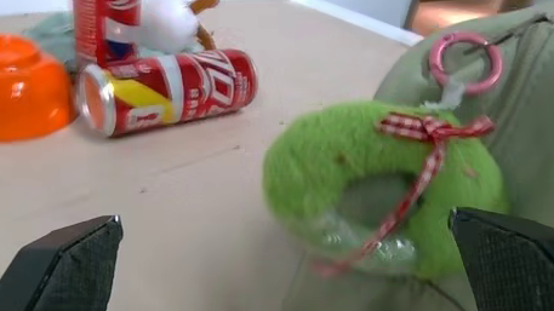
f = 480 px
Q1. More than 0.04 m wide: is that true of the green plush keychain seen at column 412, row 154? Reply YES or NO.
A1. YES

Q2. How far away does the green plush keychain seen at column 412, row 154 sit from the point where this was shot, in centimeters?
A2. Roughly 15.4 cm from the viewpoint.

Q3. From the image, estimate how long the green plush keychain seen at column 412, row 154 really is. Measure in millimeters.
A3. Roughly 81 mm at its longest.

